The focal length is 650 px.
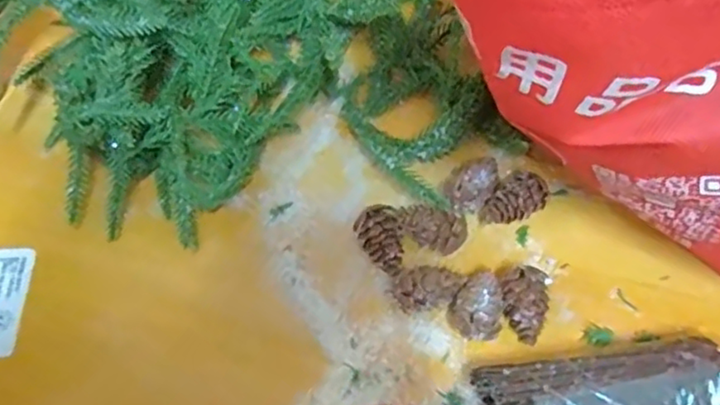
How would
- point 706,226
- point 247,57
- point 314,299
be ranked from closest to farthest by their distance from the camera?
point 706,226 < point 314,299 < point 247,57

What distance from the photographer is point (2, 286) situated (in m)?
0.341

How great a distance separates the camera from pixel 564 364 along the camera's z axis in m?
0.281

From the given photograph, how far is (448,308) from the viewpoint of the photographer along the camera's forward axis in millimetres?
316

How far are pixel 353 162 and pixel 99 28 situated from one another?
0.146 meters

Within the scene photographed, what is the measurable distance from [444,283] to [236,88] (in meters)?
0.151

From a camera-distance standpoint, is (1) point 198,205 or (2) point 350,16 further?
(2) point 350,16

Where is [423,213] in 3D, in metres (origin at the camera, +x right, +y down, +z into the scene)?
(0.032, 0.006, 0.327)

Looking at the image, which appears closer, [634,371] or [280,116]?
[634,371]

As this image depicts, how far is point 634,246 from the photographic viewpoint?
0.334 m

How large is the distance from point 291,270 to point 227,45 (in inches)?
5.03

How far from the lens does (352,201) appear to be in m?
0.354

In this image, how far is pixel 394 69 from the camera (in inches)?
14.98

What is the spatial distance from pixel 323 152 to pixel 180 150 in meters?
0.081

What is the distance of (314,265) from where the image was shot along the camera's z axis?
33.4 cm

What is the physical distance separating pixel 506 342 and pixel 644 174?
0.350ft

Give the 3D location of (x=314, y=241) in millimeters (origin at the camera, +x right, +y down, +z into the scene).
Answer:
(-24, 21, 341)

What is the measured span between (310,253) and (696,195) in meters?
0.181

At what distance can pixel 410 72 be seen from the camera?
1.234 feet

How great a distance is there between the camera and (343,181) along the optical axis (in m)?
0.359

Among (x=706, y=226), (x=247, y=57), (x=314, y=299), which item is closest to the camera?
(x=706, y=226)

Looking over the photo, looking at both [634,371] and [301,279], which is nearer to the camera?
[634,371]

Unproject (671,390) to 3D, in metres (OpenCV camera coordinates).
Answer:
(0.132, 0.079, 0.274)
